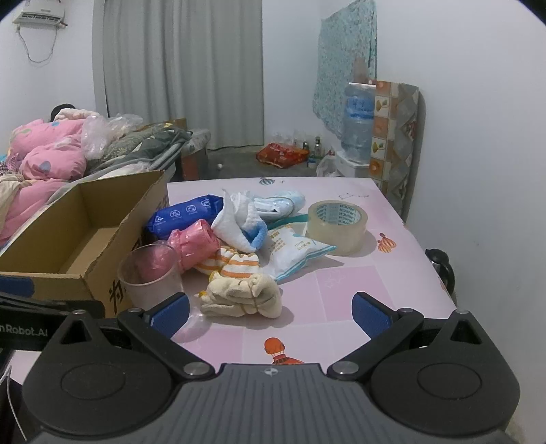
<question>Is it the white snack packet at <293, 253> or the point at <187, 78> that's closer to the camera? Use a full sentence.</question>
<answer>Of the two, the white snack packet at <293, 253> and the point at <187, 78>, the one nearest the camera is the white snack packet at <293, 253>.</answer>
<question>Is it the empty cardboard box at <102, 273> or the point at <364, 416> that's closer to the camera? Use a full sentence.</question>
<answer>Of the two, the empty cardboard box at <102, 273> and the point at <364, 416>, the one nearest the camera is the point at <364, 416>.</answer>
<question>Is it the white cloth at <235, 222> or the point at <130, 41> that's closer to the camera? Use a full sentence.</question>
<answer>Of the two, the white cloth at <235, 222> and the point at <130, 41>, the one nearest the camera is the white cloth at <235, 222>.</answer>
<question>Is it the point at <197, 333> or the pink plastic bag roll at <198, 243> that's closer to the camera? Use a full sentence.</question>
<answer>Of the two, the point at <197, 333> and the pink plastic bag roll at <198, 243>, the one nearest the camera is the point at <197, 333>.</answer>
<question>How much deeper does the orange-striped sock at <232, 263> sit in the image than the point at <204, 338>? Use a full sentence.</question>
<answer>The front-to-back separation from the point at <204, 338> back to the orange-striped sock at <232, 263> is 5.9 centimeters.</answer>
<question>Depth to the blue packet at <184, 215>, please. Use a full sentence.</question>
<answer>The distance from the camera to the blue packet at <184, 215> is 36.2 centimeters.</answer>
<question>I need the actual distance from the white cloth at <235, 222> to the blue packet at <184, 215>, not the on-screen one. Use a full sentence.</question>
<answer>The white cloth at <235, 222> and the blue packet at <184, 215> sit about 7.9 centimeters from each other.</answer>
